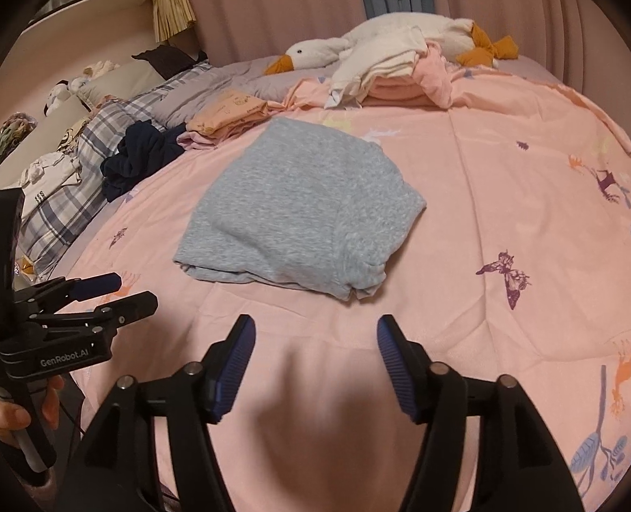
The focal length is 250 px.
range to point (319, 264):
7.1 inches
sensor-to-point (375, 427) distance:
5.0 inches
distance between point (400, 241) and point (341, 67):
20.5 inches
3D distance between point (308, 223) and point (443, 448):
7.2 inches
